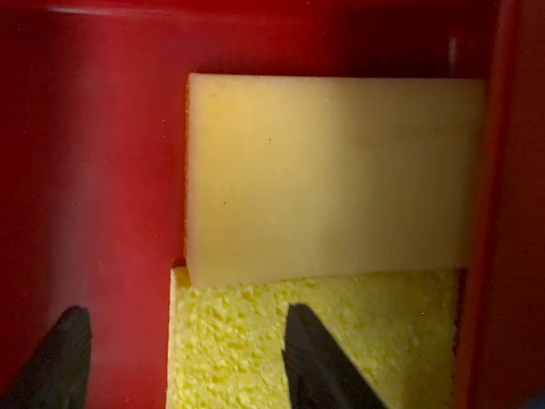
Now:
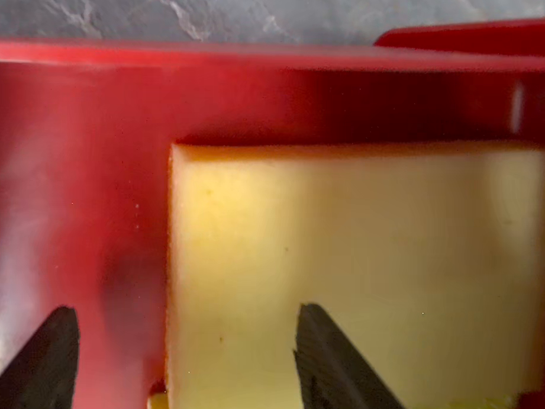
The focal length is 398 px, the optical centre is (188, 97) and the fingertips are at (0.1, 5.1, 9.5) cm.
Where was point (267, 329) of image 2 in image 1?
[257, 198]
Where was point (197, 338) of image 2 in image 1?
[207, 204]
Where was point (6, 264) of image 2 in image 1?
[74, 159]
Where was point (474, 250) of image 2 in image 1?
[412, 150]
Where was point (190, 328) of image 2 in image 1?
[202, 195]
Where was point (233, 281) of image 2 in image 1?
[232, 162]
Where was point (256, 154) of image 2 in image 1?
[248, 74]
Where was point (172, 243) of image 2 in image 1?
[188, 146]
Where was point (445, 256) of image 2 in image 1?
[388, 154]
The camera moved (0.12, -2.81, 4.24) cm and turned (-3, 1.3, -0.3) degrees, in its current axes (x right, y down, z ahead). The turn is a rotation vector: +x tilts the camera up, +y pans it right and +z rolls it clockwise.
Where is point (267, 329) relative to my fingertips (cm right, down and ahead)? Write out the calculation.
Match in image 1: (257, 198)
Lens distortion: small
With the camera's turn undone = (257, 198) rotated by (3, -1.3, 0.3) degrees = (247, 176)
Disparity in y = 176 - 329 = -153 px
Pixels from centre = 176 - 97 = 79 px
Depth = (focal length * move down - pixels from centre * move ahead) / disparity = (398 * (-2.81) - 79 * 4.24) / (-153) = (-1118.38 - 334.96) / (-153) = -1453.34 / (-153) = 9.5 cm
Right of the camera: about 1.9 cm
Down from the camera: about 5.2 cm
From the fingertips = (right, down, depth) - fingertips = (1.9, 5.2, 9.5) - (0.1, 5.1, 9.5) = (1.8, 0.1, 0.0) cm
If I closed now, would that point be between the fingertips? yes
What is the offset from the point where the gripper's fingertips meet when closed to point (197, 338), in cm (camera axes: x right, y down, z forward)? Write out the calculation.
Match in image 1: (207, 204)
Lens distortion: small
With the camera's turn undone = (207, 204) rotated by (3, -1.3, 0.3) degrees = (197, 182)
Disparity in y = 182 - 338 = -156 px
Pixels from centre = 182 - 97 = 85 px
Depth = (focal length * move down - pixels from centre * move ahead) / disparity = (398 * (-2.81) - 85 * 4.24) / (-156) = (-1118.38 - 360.4) / (-156) = -1478.78 / (-156) = 9.5 cm
Right of the camera: about 0.2 cm
Down from the camera: about 5.4 cm
From the fingertips = (right, down, depth) - fingertips = (0.2, 5.4, 9.5) - (0.1, 5.1, 9.5) = (0.1, 0.3, 0.0) cm
If I closed now, would that point be between the fingertips? yes
